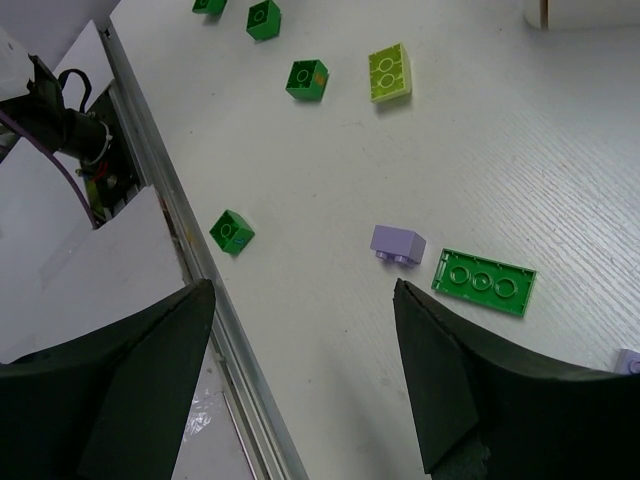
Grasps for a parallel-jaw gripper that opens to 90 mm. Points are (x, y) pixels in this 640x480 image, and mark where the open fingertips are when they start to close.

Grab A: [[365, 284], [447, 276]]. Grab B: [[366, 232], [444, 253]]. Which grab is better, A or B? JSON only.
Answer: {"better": "B", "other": "slips"}

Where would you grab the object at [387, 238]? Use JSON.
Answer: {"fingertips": [[394, 278], [407, 221]]}

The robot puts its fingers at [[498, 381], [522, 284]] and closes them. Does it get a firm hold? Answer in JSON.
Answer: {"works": false, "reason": "finger_hits_object"}

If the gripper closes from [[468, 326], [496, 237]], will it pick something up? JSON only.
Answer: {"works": true}

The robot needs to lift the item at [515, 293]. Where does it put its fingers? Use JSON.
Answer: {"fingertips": [[471, 317], [493, 245]]}

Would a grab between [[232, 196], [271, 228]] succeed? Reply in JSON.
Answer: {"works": false, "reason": "slips"}

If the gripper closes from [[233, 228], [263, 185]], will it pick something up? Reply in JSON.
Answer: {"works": false, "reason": "finger_hits_object"}

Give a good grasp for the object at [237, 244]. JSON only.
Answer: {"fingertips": [[220, 252], [252, 214]]}

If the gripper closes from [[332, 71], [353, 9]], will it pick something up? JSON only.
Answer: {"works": false, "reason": "finger_hits_object"}

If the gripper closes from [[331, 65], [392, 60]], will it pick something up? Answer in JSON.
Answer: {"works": false, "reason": "finger_hits_object"}

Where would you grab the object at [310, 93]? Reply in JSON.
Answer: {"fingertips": [[301, 115], [317, 54]]}

